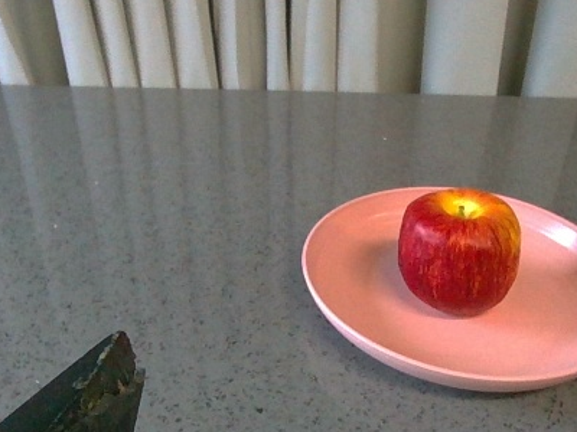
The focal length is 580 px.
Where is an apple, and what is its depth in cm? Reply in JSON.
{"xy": [460, 232], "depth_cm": 30.3}
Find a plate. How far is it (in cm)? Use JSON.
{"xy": [560, 324], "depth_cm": 33.2}
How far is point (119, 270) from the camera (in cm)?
38.0
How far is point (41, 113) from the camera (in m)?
0.65
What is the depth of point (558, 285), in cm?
36.3
